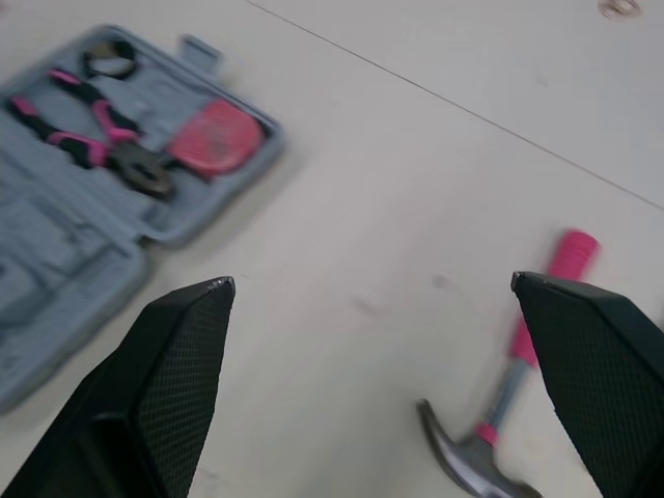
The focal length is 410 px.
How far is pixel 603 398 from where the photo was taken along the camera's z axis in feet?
0.229

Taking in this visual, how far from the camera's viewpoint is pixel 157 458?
6.1cm

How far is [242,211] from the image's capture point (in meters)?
0.283

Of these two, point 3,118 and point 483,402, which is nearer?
point 483,402

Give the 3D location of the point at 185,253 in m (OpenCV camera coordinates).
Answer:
(-0.098, 0.002, 0.267)

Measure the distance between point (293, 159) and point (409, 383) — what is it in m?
0.178

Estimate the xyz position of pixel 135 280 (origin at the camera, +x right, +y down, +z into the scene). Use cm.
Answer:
(-12.3, 1.8, 24.8)

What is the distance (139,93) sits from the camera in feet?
1.052

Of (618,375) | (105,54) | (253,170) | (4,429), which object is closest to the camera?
(618,375)

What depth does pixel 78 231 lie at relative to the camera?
25.9 cm

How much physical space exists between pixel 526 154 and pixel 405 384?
21.1 centimetres

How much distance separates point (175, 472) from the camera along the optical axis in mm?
66

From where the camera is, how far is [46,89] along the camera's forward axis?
0.319 m

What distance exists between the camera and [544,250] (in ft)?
0.917

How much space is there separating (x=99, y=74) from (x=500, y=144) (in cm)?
33.0

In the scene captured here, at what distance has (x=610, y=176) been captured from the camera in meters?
0.316

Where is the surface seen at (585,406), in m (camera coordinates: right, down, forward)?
(0.046, 0.029, 0.074)

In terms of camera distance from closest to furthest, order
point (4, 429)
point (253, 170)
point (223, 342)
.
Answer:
point (223, 342), point (4, 429), point (253, 170)

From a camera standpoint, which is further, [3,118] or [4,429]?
[3,118]

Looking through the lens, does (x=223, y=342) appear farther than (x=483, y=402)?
No

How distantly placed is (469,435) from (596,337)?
0.174m

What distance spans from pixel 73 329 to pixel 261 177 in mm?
153

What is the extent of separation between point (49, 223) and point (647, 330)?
30.9 centimetres
